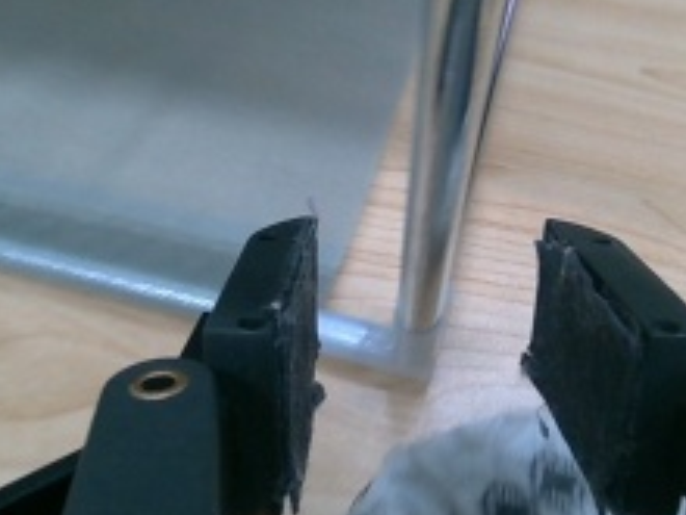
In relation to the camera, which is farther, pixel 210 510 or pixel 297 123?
pixel 297 123

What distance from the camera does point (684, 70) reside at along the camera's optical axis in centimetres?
23.8

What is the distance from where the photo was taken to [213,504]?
0.06 meters

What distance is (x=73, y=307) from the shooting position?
0.619 ft

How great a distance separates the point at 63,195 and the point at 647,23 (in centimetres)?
21.8

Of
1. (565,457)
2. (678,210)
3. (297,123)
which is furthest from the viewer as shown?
(297,123)

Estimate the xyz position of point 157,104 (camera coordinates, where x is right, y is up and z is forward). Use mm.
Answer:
(-63, 52, 232)

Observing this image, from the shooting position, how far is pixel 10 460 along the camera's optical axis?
0.17 m

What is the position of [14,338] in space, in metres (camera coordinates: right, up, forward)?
(-0.087, -0.022, 0.184)

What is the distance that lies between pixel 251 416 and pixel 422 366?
0.10 m

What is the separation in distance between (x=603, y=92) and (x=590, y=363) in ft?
0.57

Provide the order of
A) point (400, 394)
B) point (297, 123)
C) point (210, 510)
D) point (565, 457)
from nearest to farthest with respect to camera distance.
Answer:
point (210, 510) < point (565, 457) < point (400, 394) < point (297, 123)

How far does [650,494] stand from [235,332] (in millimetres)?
51

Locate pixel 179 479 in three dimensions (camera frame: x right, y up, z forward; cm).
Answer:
(-1.4, -1.9, 5.9)

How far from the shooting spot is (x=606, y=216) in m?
0.20

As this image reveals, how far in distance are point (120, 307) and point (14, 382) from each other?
3.2 cm

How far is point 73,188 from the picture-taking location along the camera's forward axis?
0.695ft

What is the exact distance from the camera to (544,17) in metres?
0.26

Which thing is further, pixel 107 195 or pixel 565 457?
pixel 107 195

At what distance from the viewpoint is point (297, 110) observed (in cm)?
23.0

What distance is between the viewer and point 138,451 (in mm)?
62

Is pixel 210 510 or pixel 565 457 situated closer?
pixel 210 510
